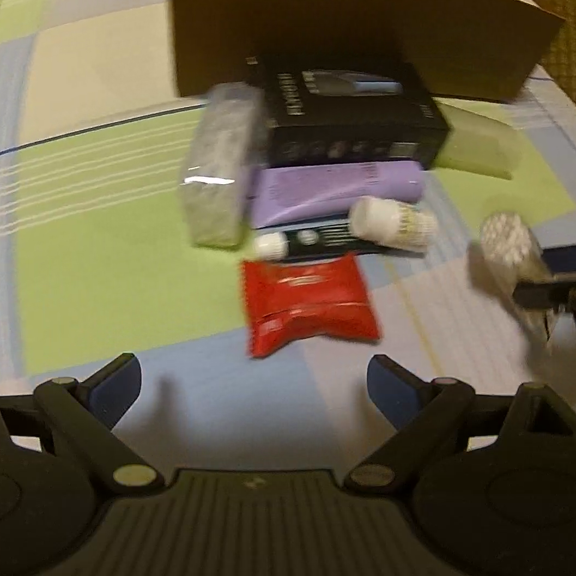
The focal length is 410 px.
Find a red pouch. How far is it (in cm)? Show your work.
Position in the image: (305, 307)
Endpoints: (244, 310), (370, 298)
Size in pixels = √((370 - 244)² + (310 - 298)²) = 127 px
Physical size ≈ 6.4 cm
Depth = focal length × physical size / size in pixels = 410 × 6.4 / 127 = 20.7 cm
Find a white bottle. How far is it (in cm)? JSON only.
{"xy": [393, 222], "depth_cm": 21.7}
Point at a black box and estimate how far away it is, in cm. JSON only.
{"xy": [349, 121], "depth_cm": 22.9}
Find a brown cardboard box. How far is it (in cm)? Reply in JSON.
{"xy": [345, 17], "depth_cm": 23.9}
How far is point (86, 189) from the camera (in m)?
0.234
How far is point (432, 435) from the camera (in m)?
0.072
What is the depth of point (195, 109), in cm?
27.3
